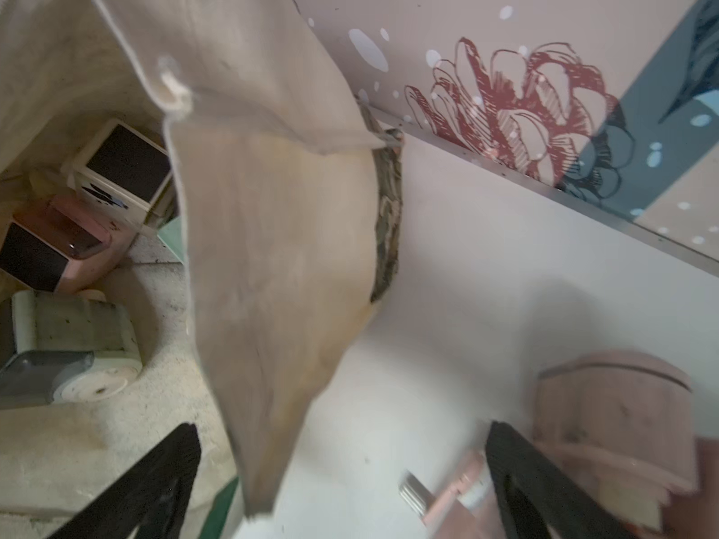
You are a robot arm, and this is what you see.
please estimate depth for the spot at <504, 81>
(Unit: inches) Round it. Reply in plain English.
It's roughly 13 inches from the lens.
Determine the distance from the spot at <482, 86> to the spot at <596, 467>. (Unit: inches) Round it. Reply in plain English.
14 inches
How much farther from the viewer is the spot at <383, 436> than the spot at <166, 485>? (Unit: inches) Round it. Reply in plain English.
7 inches more distance.
Using depth, how far is the spot at <132, 298> from the spot at <504, 81>? (Unit: inches) Round it. Reply in plain English.
I get 17 inches.
Is the spot at <482, 86> more distant from the camera than 8.7 inches? Reply YES or NO.
YES
What distance separates the spot at <132, 298> from the camera? (Unit: inches) Round it. Reply in plain English.
I'd say 11 inches.
Could you figure out which of the spot at <596, 467> and the spot at <135, 367> is farther away? Reply in plain English.
Farther: the spot at <135, 367>
Please determine how far apart the spot at <135, 367> and the spot at <383, 436> are. (Unit: inches) Round it. Reply in plain English.
Roughly 8 inches.
